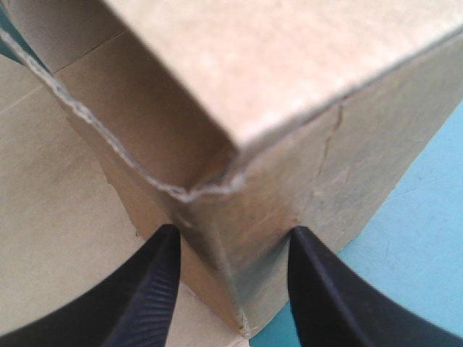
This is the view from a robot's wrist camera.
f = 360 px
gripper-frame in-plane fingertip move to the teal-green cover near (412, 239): Right by 117 mm, down by 60 mm.
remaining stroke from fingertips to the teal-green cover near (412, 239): 97 mm.
